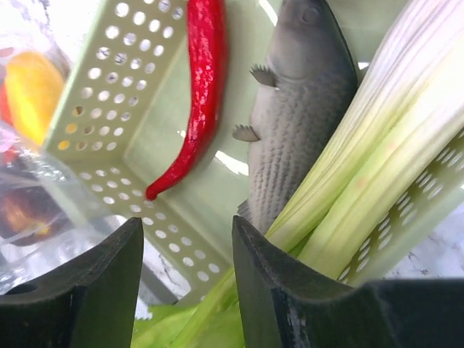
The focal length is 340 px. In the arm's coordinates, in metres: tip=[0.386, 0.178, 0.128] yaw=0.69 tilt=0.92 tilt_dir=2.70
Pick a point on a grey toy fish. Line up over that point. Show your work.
Grey toy fish: at (306, 80)
Going straight down, the gripper lands at: (251, 202)
Offset right in the image ≈ 0.038 m
Offset up in the image ≈ 0.071 m
Image right, in the arm's axes = (cos(yaw), sin(yaw)) = (cos(0.69), sin(0.69)) = (0.771, 0.637)
Image up, in the arm's axes = (-sin(yaw), cos(yaw)) = (-0.637, 0.771)
Move = offset right * image right + offset up * image up = 0.038 * (0.771, 0.637) + 0.071 * (-0.637, 0.771) = (-0.016, 0.079) m
Goal = tip + move = (0.386, 0.178) + (-0.016, 0.079) = (0.370, 0.257) m
Distance to move = sqrt((-0.016)^2 + 0.079^2) = 0.081 m
Already lined up (within 0.02 m)? 0.081 >= 0.02, so no
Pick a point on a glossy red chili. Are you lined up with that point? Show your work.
Glossy red chili: at (207, 15)
Going straight down, the gripper lands at: (251, 202)
Offset right in the image ≈ -0.029 m
Offset up in the image ≈ 0.124 m
Image right, in the arm's axes = (cos(yaw), sin(yaw)) = (cos(0.69), sin(0.69)) = (0.771, 0.637)
Image up, in the arm's axes = (-sin(yaw), cos(yaw)) = (-0.637, 0.771)
Move = offset right * image right + offset up * image up = -0.029 * (0.771, 0.637) + 0.124 * (-0.637, 0.771) = (-0.101, 0.077) m
Goal = tip + move = (0.386, 0.178) + (-0.101, 0.077) = (0.285, 0.255) m
Distance to move = sqrt((-0.101)^2 + 0.077^2) = 0.127 m
Lined up (within 0.02 m)? 0.127 >= 0.02, so no
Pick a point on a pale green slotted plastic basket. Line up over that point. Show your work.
Pale green slotted plastic basket: at (119, 122)
Going straight down, the gripper lands at: (251, 202)
Offset right in the image ≈ -0.115 m
Offset up in the image ≈ 0.059 m
Image right, in the arm's axes = (cos(yaw), sin(yaw)) = (cos(0.69), sin(0.69)) = (0.771, 0.637)
Image up, in the arm's axes = (-sin(yaw), cos(yaw)) = (-0.637, 0.771)
Move = offset right * image right + offset up * image up = -0.115 * (0.771, 0.637) + 0.059 * (-0.637, 0.771) = (-0.126, -0.028) m
Goal = tip + move = (0.386, 0.178) + (-0.126, -0.028) = (0.260, 0.150) m
Distance to move = sqrt((-0.126)^2 + (-0.028)^2) = 0.129 m
Already lined up (within 0.02 m)? 0.129 >= 0.02, so no
